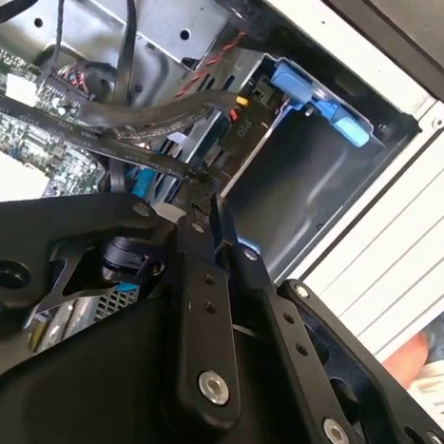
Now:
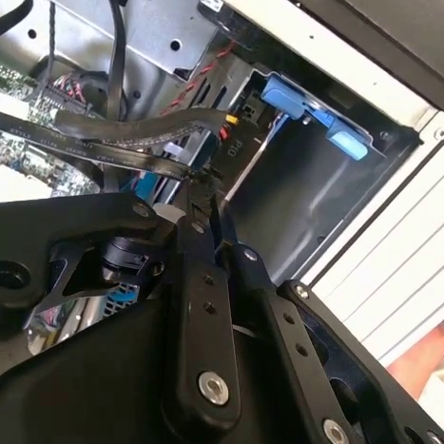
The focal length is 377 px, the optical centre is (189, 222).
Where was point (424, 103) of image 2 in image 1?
[424, 92]
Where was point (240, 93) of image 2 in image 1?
[248, 79]
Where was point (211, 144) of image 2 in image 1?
[218, 129]
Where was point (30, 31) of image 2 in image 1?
[37, 20]
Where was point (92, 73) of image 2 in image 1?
[97, 64]
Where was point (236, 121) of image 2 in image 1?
[246, 103]
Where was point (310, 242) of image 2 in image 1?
[308, 231]
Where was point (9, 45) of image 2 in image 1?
[15, 32]
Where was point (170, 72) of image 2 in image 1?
[178, 61]
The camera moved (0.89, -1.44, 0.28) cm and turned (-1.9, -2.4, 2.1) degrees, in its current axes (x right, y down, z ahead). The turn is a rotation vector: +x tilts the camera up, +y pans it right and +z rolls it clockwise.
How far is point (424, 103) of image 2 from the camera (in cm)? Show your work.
Match in image 1: (424, 92)
Lens distortion: small
Corrected for the turn = (424, 92) rotated by (1.9, 2.4, -2.1) degrees = (444, 65)
Shift in y = 65 − 103 = -38 px
Pixels from centre = 65 − 222 = -157 px
Depth = (focal length × move down − pixels from centre × move ahead) ÷ shift = (377 × (-1.44) − (-157) × 0.28) ÷ (-38) = (-542.88 − (-43.96)) ÷ (-38) = -498.92 ÷ (-38) = 13.1 cm
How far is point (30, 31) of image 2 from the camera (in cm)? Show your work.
Match in image 1: (37, 20)
Lens distortion: small
Corrected for the turn = (37, 20) rotated by (1.9, 2.4, -2.1) degrees = (45, 13)
Shift in y = 13 − 31 = -18 px
Pixels from centre = 13 − 222 = -209 px
Depth = (focal length × move down − pixels from centre × move ahead) ÷ shift = (377 × (-1.44) − (-209) × 0.28) ÷ (-18) = (-542.88 − (-58.52)) ÷ (-18) = -484.36 ÷ (-18) = 26.9 cm
